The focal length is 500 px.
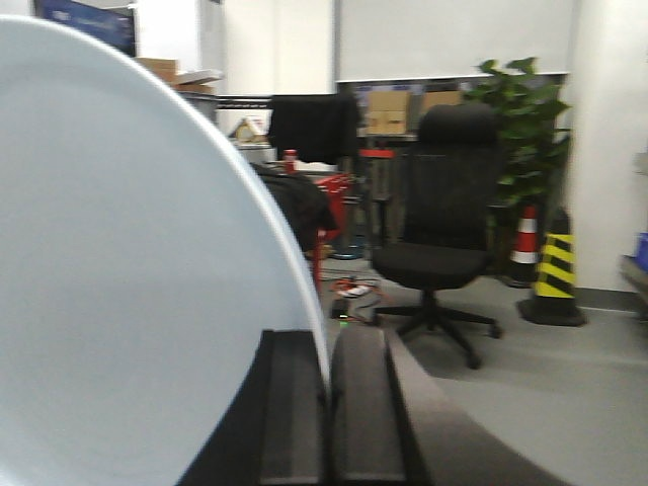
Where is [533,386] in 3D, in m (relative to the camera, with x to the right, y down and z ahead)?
(0.861, 0.660, 2.084)

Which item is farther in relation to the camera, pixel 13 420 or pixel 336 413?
pixel 13 420

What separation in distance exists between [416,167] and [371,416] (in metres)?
2.59

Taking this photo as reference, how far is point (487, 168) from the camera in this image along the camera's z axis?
8.047ft

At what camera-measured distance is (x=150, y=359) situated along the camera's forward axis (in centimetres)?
15.1

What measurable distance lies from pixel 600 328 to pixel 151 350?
294.6 cm

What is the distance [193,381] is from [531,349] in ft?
8.36

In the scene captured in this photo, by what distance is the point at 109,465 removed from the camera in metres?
0.15

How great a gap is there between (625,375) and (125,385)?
2508 millimetres

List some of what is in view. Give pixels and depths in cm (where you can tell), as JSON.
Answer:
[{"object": "plate", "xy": [122, 252], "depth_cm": 14.6}, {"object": "green plant", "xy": [515, 132]}]

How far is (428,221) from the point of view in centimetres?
263.3

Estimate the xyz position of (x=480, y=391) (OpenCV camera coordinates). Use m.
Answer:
(0.639, 0.676, 2.064)

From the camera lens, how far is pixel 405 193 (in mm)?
2685

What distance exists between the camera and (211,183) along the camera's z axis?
5.00 inches

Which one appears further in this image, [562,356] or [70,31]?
[562,356]

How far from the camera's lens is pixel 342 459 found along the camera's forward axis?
0.08 meters

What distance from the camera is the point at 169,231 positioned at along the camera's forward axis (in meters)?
0.14

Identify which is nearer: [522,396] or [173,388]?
[173,388]
